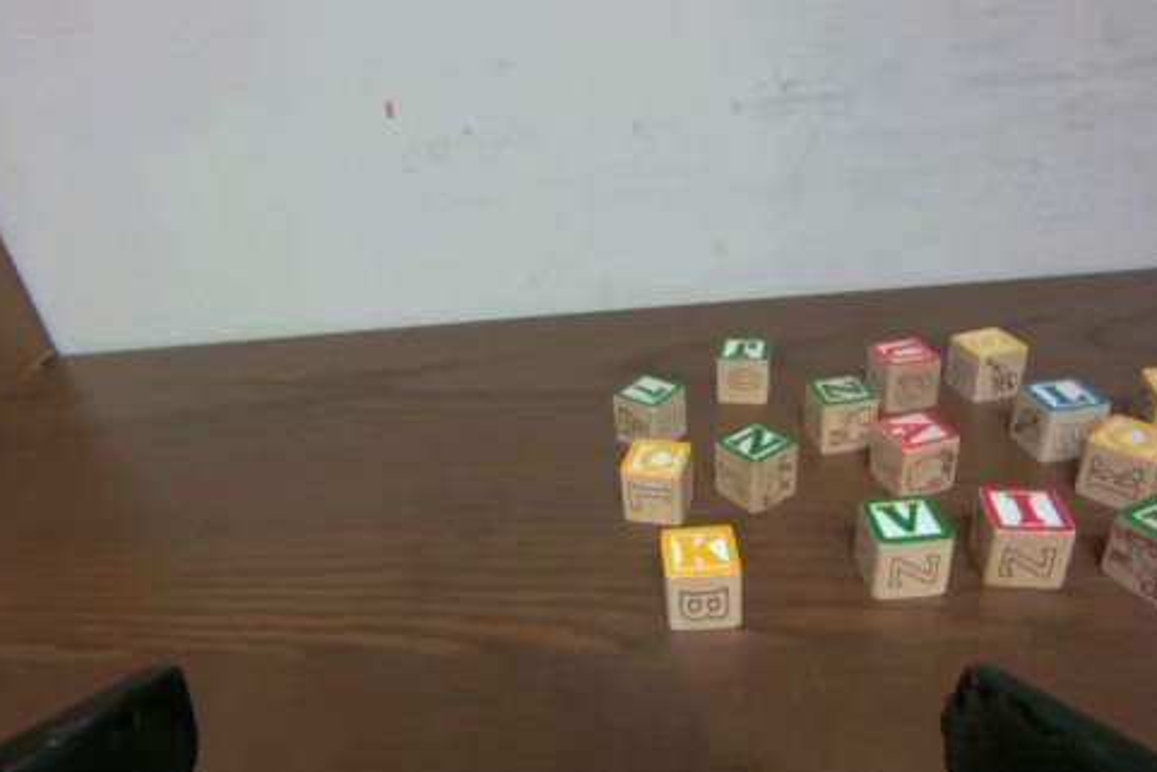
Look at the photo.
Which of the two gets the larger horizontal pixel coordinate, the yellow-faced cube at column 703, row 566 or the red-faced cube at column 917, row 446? The red-faced cube.
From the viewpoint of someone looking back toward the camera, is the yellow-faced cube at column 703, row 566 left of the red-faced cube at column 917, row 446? No.
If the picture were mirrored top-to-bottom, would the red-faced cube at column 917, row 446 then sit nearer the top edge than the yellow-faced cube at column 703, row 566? No.
